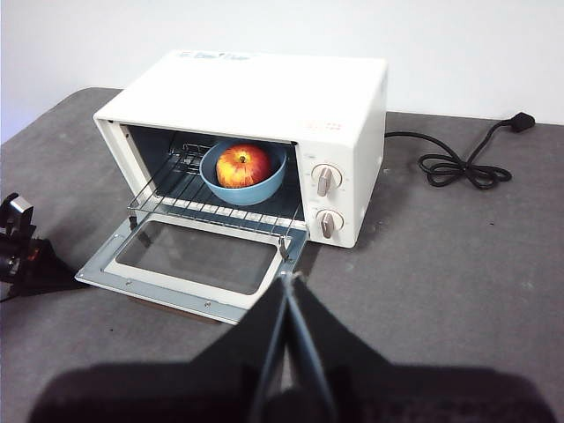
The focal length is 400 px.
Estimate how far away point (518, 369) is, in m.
0.437
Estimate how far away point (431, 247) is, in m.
0.569
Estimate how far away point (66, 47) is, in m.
0.994
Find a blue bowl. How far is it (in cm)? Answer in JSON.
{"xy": [253, 194], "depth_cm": 50.6}
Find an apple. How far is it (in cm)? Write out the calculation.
Position in the image: (243, 165)
Endpoints: (216, 169), (270, 161)
Span in pixels = √((270 − 216)² + (169 − 161)²) = 55 px
Physical span ≈ 7.2 cm
Depth = focal length × physical span ÷ span in pixels = 400 × 7.2 ÷ 55 = 52.4 cm
